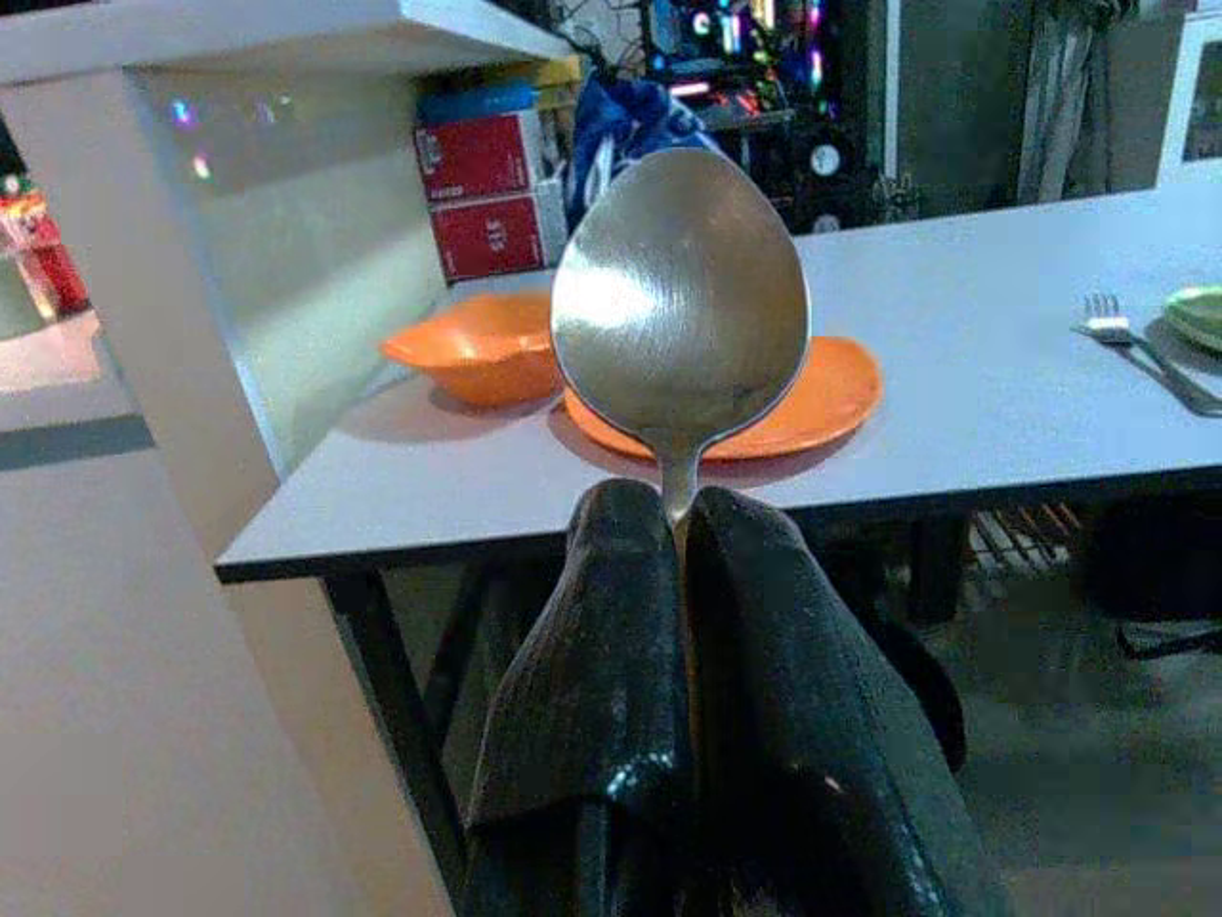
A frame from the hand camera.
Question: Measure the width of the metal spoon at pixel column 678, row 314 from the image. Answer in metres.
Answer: Looks like 0.044 metres.

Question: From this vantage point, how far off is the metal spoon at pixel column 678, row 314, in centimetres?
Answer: The metal spoon at pixel column 678, row 314 sits about 12.6 centimetres away.

